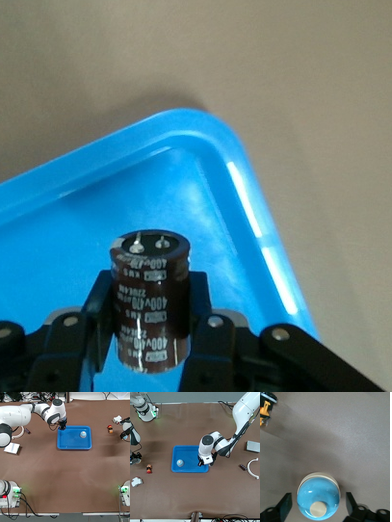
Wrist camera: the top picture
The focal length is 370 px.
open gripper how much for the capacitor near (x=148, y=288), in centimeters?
2.7 cm

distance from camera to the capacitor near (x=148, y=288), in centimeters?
Close to 12.7 cm.

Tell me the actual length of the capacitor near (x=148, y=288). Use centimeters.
I'd say 5.1 cm.

